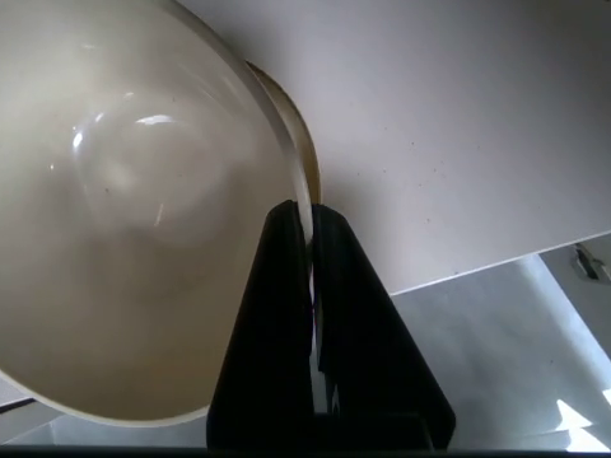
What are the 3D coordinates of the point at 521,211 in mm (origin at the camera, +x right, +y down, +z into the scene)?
(82, -7, 167)

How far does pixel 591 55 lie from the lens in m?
0.166

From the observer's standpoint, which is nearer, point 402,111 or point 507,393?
point 402,111

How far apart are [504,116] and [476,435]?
0.510 m

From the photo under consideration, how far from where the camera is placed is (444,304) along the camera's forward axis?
1.853 feet

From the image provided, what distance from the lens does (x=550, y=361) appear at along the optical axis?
53.4cm

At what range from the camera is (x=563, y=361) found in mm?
531

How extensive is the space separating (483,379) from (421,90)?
0.482 m

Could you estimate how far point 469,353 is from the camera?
556mm

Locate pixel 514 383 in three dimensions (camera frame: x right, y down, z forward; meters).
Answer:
(0.260, 0.193, 0.542)

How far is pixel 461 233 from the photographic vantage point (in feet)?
0.568

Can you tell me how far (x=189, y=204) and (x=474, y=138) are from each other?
124mm

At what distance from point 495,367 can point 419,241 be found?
45.0 centimetres

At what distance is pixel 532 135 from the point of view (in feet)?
0.553

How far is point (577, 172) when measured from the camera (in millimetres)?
163

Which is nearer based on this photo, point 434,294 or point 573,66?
point 573,66

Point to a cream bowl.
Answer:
[85,191]

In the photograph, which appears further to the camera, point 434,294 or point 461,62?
point 434,294
